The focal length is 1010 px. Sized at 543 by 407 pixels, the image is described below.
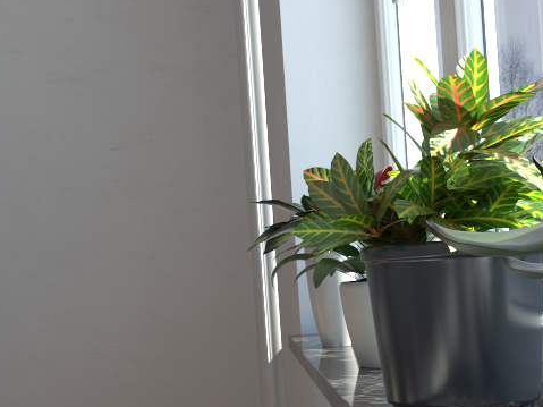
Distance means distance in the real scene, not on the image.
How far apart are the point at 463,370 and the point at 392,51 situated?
1.42 metres

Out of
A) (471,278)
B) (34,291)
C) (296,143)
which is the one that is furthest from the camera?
(34,291)

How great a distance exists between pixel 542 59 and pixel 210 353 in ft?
7.57

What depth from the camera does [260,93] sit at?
232 centimetres

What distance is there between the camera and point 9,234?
3.46m

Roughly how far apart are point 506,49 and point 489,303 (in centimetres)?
59

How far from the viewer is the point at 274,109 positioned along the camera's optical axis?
2.92 meters

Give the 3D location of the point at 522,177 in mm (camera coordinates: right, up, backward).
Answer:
(255, 26, -1066)

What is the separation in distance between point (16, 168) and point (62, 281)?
431mm

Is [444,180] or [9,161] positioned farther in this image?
[9,161]

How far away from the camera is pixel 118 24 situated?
11.6 feet

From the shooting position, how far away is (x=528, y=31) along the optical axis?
139 centimetres

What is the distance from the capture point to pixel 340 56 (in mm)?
2435

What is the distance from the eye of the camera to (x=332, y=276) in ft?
6.46

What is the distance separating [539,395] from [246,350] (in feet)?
8.03

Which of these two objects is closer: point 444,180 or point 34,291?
point 444,180

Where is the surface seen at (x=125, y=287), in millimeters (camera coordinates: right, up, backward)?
(-510, -292, -3469)

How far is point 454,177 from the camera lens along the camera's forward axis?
3.70 feet

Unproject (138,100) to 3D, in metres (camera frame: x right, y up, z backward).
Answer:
(-0.46, 0.36, -3.51)

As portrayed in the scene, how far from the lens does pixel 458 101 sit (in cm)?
101

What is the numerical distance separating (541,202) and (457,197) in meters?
0.20

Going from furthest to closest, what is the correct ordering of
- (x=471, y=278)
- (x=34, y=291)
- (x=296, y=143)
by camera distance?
(x=34, y=291)
(x=296, y=143)
(x=471, y=278)

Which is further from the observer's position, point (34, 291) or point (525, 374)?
point (34, 291)
